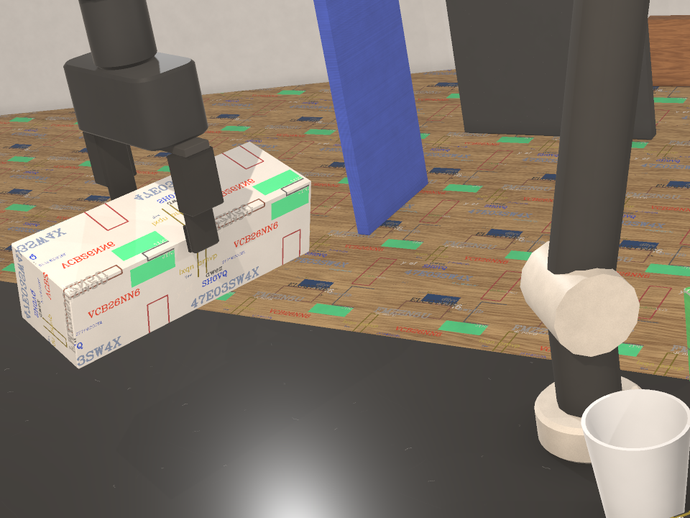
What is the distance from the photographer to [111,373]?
1309mm

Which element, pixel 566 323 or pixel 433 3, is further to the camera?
pixel 433 3

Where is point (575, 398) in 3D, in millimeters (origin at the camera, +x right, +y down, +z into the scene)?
(190, 115, 1016)

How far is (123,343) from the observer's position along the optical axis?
86.8 centimetres

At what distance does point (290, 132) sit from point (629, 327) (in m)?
3.27

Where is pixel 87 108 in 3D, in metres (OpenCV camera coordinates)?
(-0.180, -0.105, 0.864)

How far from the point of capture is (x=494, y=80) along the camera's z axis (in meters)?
3.73

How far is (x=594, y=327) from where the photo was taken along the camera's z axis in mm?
970

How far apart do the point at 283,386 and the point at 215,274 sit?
342mm

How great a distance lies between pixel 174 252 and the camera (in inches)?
33.83

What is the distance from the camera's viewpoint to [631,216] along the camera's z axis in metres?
3.13

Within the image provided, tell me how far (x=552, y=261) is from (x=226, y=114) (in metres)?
3.59

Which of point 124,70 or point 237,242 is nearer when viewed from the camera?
point 124,70

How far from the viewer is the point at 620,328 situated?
38.40 inches

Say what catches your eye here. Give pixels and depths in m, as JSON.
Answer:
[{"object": "box", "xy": [147, 258], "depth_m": 0.844}]

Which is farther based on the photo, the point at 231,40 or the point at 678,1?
the point at 231,40

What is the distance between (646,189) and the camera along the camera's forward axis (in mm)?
3255

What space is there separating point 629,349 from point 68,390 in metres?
1.55
